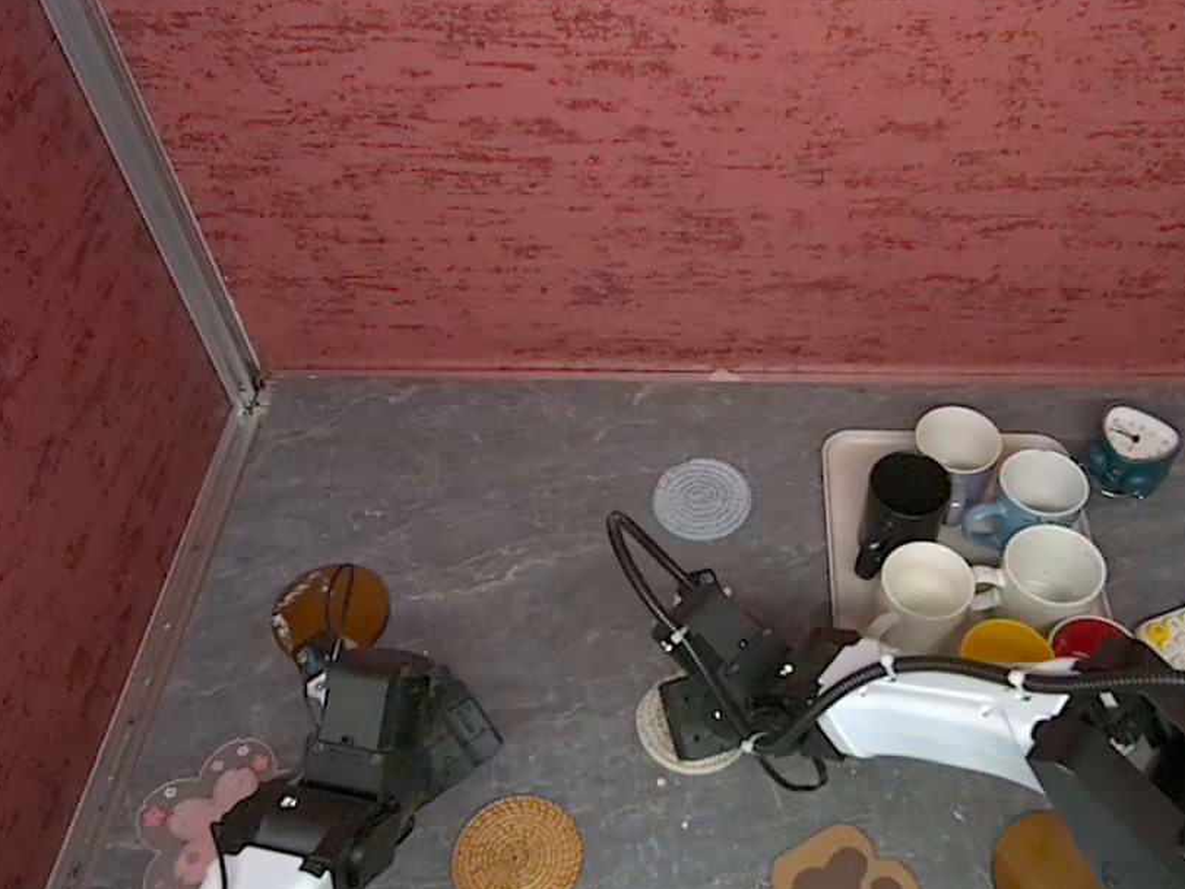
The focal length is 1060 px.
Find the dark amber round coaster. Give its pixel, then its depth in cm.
(313, 603), 105.7 cm
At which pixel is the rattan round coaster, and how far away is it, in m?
(515, 859), 0.886 m
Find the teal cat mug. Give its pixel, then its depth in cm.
(1134, 448), 112.0 cm
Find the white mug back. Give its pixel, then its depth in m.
(957, 434), 1.096 m
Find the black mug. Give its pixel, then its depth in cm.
(912, 496), 105.0 cm
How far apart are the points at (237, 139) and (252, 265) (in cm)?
16.3
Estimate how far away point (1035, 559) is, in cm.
98.9
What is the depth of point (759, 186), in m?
1.05
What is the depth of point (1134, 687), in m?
0.57
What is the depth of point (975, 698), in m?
0.58
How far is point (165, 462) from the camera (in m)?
1.12
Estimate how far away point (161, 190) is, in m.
1.05
